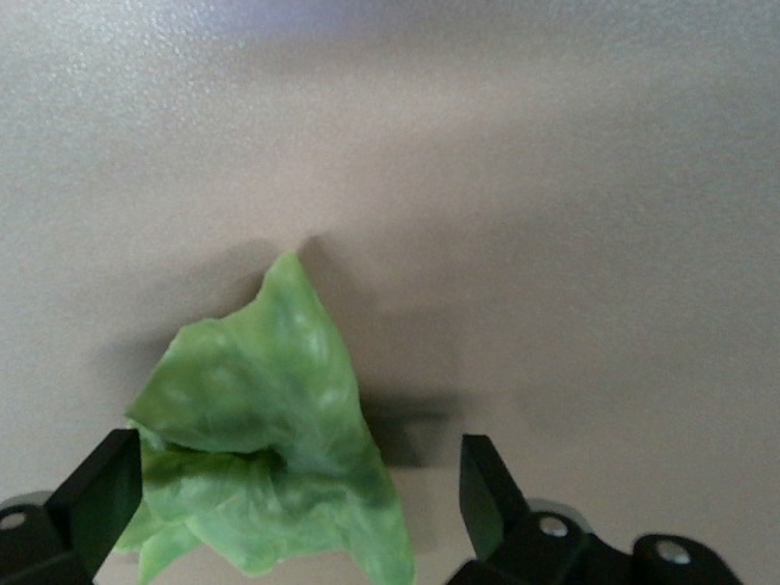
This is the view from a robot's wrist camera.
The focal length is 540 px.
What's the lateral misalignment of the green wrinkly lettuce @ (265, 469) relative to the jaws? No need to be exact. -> left by 1 centimeter
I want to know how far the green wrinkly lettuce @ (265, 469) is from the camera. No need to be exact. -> roughly 15 centimeters
